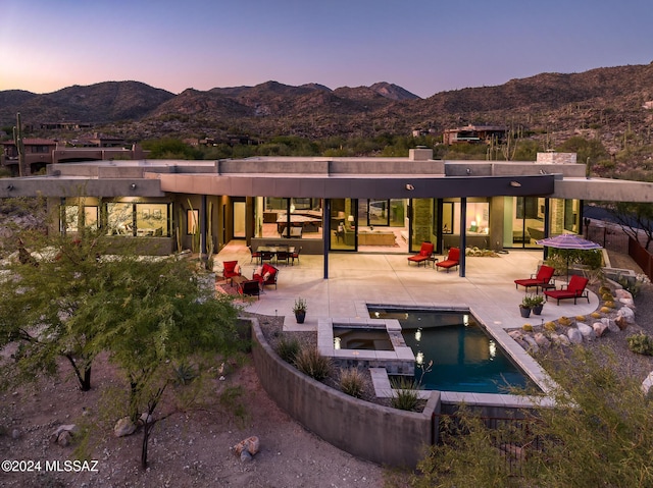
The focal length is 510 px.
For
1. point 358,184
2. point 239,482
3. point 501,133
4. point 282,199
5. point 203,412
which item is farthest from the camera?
point 501,133

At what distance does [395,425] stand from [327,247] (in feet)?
32.7

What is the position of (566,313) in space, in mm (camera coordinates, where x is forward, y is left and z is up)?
(13641, -6394, -1846)

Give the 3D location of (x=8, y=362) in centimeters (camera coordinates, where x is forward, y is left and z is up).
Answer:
(1109, 687, -256)

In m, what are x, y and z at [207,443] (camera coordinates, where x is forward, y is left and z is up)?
(8.96, 2.08, -3.50)

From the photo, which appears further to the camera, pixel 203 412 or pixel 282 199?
pixel 282 199

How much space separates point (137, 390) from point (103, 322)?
1.42 m

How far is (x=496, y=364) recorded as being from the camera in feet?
35.8

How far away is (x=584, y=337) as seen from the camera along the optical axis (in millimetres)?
12094

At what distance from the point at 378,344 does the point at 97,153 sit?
5367cm

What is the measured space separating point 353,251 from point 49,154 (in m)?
58.8

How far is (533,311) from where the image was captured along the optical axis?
13.5 metres

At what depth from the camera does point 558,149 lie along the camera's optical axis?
50781 millimetres

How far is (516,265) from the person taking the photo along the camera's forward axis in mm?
19750

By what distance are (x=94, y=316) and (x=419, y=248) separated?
16.0 m

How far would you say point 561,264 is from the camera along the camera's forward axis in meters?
17.5

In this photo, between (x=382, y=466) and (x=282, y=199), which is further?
(x=282, y=199)

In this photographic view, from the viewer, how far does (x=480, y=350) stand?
38.2ft

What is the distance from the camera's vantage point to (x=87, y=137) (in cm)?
7862

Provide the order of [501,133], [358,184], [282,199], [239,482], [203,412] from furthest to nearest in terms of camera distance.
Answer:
[501,133] → [282,199] → [358,184] → [203,412] → [239,482]

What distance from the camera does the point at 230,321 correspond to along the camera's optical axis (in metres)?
8.83

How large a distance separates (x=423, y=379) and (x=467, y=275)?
8495 millimetres

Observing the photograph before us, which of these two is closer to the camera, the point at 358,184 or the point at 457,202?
the point at 358,184
